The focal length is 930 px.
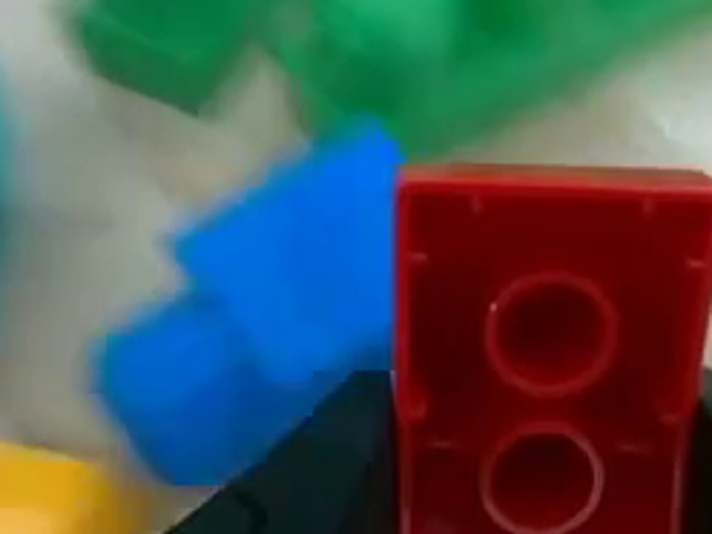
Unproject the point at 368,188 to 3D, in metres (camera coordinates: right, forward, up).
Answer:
(0.002, 0.144, 0.012)

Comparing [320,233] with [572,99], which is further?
[572,99]

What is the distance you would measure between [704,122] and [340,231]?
91 millimetres

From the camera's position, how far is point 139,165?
0.186m

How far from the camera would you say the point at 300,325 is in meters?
0.135

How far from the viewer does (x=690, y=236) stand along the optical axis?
0.272 ft

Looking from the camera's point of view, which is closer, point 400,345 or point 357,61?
point 400,345

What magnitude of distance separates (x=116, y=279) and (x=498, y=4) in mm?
85

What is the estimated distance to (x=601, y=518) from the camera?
0.091 meters

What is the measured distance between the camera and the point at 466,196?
8.3cm

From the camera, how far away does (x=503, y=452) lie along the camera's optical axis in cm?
9.0

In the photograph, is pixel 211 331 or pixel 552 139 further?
pixel 552 139

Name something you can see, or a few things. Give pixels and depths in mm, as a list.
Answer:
- blue brick (251, 314): 135 mm
- red brick (555, 443): 90 mm

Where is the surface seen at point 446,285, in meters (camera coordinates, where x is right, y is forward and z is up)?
(0.009, 0.086, -0.002)

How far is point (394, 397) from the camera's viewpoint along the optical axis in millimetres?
94

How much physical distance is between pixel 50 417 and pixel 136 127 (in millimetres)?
61

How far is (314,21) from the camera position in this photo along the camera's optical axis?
16.0 centimetres

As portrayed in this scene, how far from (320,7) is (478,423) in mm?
92
